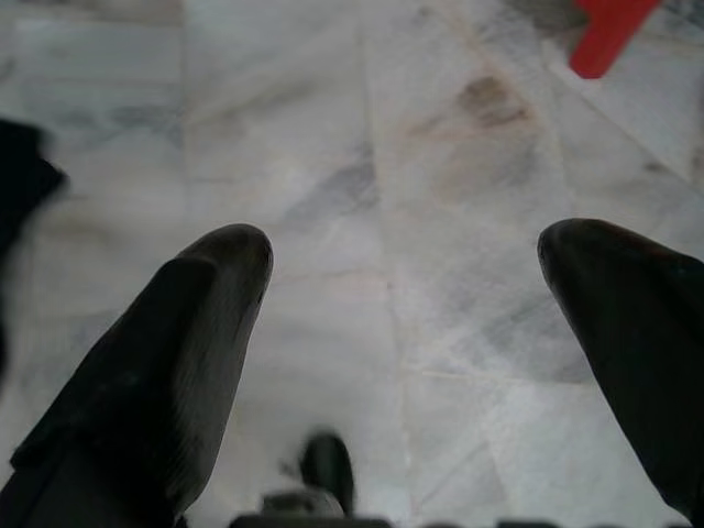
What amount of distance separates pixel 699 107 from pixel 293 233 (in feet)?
2.575

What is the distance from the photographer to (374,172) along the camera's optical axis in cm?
75.3

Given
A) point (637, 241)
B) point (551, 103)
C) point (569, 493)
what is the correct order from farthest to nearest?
point (551, 103) → point (569, 493) → point (637, 241)

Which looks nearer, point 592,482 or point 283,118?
point 592,482

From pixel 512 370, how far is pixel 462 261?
18.5 cm

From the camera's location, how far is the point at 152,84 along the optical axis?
0.836 metres

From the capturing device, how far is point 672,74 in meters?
0.832

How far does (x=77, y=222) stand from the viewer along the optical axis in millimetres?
813

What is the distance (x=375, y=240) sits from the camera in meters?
0.728

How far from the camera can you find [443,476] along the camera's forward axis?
651mm

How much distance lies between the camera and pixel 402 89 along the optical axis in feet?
2.587

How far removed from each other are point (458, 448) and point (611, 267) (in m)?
0.655

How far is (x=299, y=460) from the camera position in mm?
658

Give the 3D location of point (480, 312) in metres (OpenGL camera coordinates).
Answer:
(0.203, -0.089, -0.699)

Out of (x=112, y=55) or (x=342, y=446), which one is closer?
(x=342, y=446)

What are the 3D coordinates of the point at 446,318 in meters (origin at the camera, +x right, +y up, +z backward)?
(0.149, -0.097, -0.698)

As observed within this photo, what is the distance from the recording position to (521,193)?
744mm

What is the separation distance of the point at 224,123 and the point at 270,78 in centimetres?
11.8

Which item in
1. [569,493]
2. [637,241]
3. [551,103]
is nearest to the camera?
[637,241]

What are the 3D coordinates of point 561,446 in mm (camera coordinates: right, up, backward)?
(315, -283, -658)

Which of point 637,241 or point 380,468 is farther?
point 380,468

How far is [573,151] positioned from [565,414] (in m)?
0.440

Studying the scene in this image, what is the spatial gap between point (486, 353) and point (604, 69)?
0.559 metres
